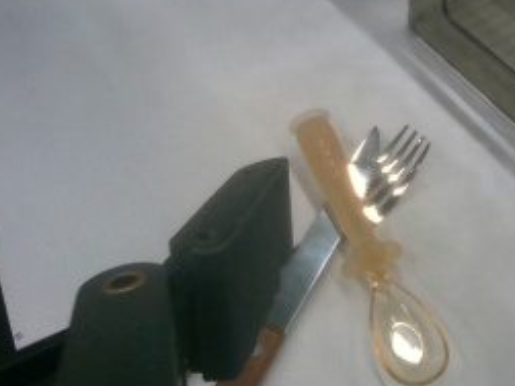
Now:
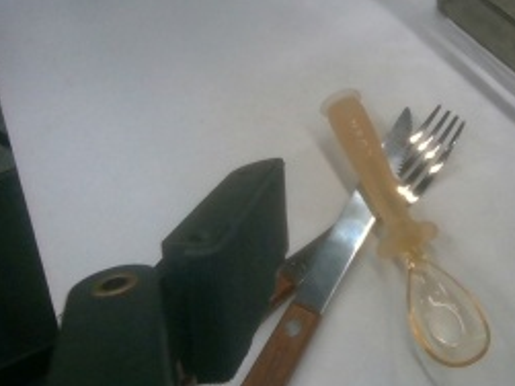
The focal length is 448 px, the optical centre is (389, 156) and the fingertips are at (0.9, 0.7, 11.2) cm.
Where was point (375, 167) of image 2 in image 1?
[341, 187]
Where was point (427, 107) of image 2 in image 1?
[395, 127]
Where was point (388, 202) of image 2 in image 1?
[354, 222]
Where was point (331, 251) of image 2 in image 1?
[297, 270]
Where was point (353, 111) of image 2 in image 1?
[322, 131]
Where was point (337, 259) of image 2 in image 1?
[302, 278]
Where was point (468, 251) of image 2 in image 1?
[432, 269]
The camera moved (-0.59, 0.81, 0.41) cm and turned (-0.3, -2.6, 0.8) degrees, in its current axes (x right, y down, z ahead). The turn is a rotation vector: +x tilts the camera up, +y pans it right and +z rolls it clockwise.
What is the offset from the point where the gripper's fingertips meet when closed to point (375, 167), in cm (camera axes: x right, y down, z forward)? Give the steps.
In image 1: (341, 187)
Lens distortion: small
Corrected for the turn = (341, 187) rotated by (0.3, 2.6, -0.8) degrees = (362, 185)
Shift in y = 185 − 167 = 18 px
Pixels from centre = 185 − 156 = 29 px
Depth = (focal length × move down − pixels from centre × move ahead) ÷ shift = (448 × 0.81 − 29 × 0.41) ÷ 18 = (362.88 − 11.89) ÷ 18 = 350.99 ÷ 18 = 19.5 cm
Right of the camera = (x − centre x) × depth ÷ focal length = (375 − 389) × 19.5 ÷ 448 = -0.6 cm
Down from the camera = (y − centre y) × depth ÷ focal length = (167 − 156) × 19.5 ÷ 448 = 0.5 cm
Offset = (right, down, depth) − fingertips = (-0.6, 0.5, 19.5) − (0.9, 0.7, 11.2) = (-1.5, -0.2, 8.3) cm
Between the fingers? no
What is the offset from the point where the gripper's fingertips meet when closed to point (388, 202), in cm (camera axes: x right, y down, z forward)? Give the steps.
In image 1: (354, 222)
Lens distortion: small
Corrected for the turn = (354, 222) rotated by (0.3, 2.6, -0.8) degrees = (375, 220)
Shift in y = 220 − 202 = 18 px
Pixels from centre = 220 − 156 = 64 px
Depth = (focal length × move down − pixels from centre × move ahead) ÷ shift = (448 × 0.81 − 64 × 0.41) ÷ 18 = (362.88 − 26.24) ÷ 18 = 336.64 ÷ 18 = 18.7 cm
Right of the camera = (x − centre x) × depth ÷ focal length = (388 − 389) × 18.7 ÷ 448 = 0.0 cm
Down from the camera = (y − centre y) × depth ÷ focal length = (202 − 156) × 18.7 ÷ 448 = 1.9 cm
Offset = (right, down, depth) − fingertips = (0.0, 1.9, 18.7) − (0.9, 0.7, 11.2) = (-0.9, 1.2, 7.5) cm
Between the fingers? no
